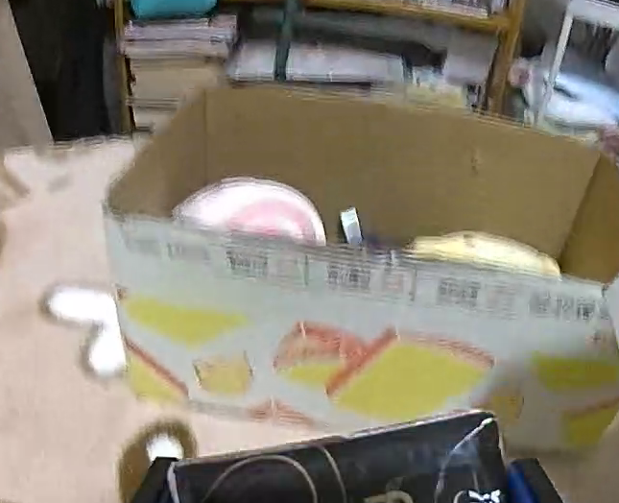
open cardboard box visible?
yes

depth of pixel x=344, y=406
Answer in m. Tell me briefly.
Around 0.268 m.

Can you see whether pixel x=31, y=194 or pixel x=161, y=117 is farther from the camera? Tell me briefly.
That's pixel x=161, y=117.

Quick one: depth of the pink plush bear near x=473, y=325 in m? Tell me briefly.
This photo doesn't show any pink plush bear.

